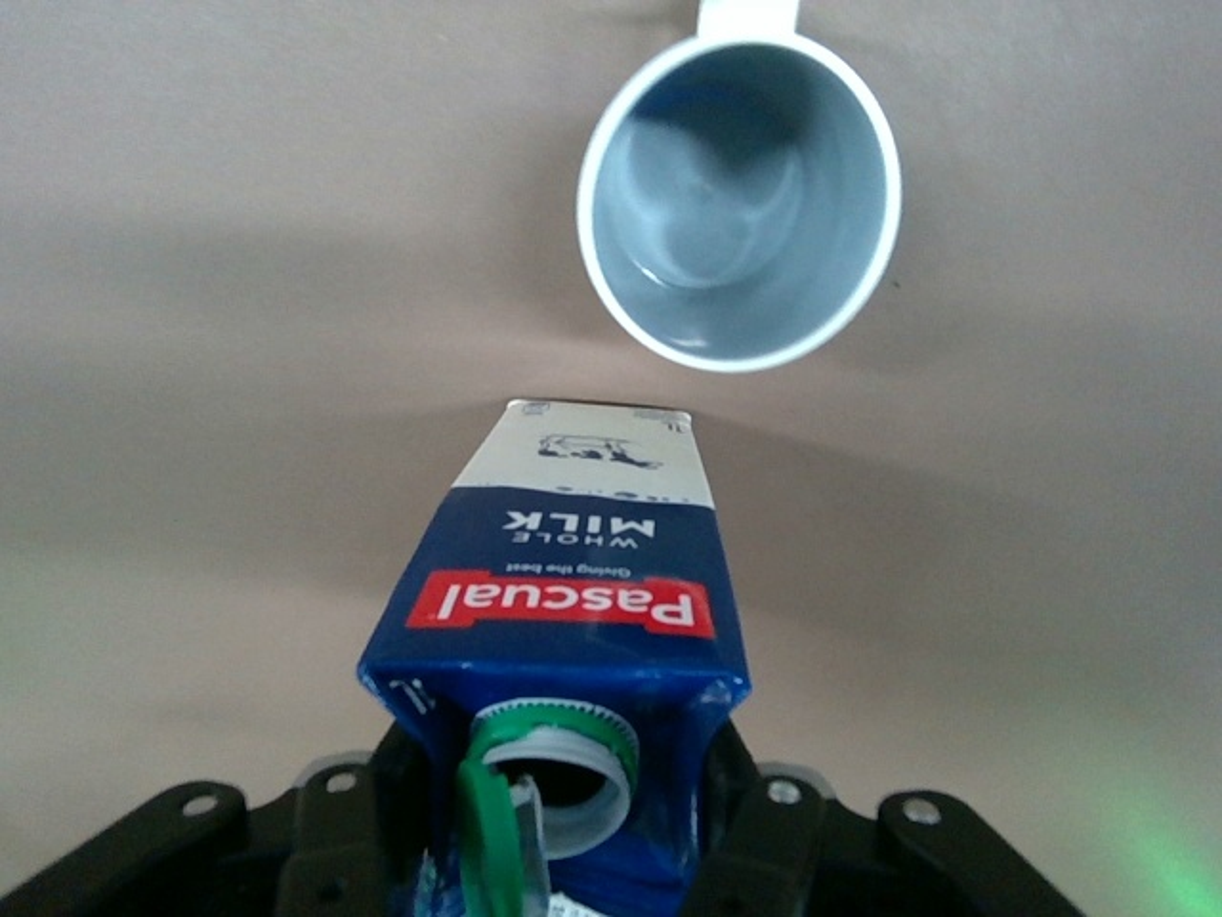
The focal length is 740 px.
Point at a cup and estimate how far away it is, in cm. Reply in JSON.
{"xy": [739, 180], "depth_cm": 26.8}
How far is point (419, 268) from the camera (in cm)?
28.7
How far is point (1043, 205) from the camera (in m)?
0.272
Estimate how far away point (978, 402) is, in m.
0.303
